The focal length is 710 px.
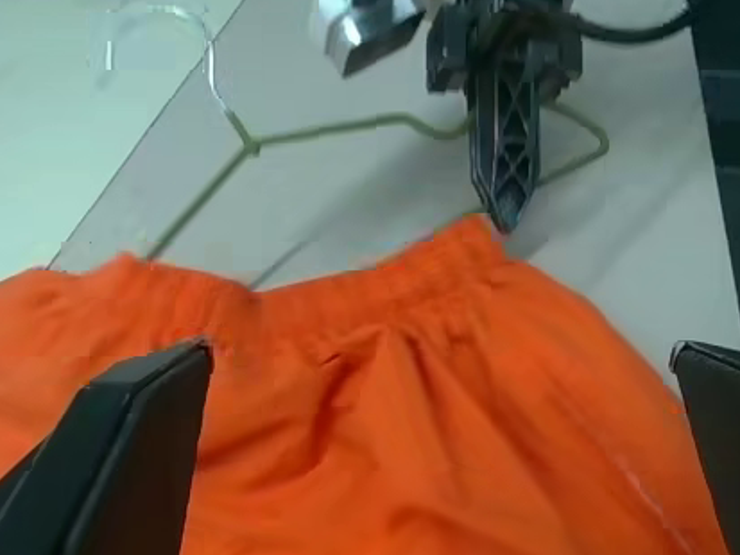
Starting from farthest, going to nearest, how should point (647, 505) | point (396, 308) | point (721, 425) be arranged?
point (396, 308), point (647, 505), point (721, 425)

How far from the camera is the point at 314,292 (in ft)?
1.05

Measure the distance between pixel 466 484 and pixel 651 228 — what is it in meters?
0.17

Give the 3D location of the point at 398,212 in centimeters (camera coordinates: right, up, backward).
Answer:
(1.5, 3.6, -38.9)

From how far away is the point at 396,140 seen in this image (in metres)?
0.44

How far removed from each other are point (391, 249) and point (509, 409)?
0.419ft

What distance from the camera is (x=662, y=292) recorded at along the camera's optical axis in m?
0.31

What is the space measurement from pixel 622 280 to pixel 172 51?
1.530ft

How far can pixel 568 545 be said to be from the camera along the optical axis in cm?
22.4

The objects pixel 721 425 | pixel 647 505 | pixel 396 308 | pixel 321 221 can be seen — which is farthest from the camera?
pixel 321 221

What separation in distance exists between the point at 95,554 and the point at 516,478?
199 mm

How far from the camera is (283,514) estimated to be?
10.01 inches

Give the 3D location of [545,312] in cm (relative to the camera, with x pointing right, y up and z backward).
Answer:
(6.9, -1.4, -27.6)

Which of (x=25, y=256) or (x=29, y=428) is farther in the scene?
(x=25, y=256)

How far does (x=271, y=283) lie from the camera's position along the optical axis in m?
0.37

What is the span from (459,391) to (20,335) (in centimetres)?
19.9

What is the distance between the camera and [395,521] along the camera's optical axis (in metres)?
0.24

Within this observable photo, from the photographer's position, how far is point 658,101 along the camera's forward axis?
414mm

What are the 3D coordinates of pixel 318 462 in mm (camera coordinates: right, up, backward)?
(-20, -72, -269)

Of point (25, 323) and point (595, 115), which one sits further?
point (595, 115)

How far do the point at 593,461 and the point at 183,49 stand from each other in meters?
0.53

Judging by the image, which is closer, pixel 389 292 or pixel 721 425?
pixel 721 425

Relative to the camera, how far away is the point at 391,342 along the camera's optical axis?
0.29 metres
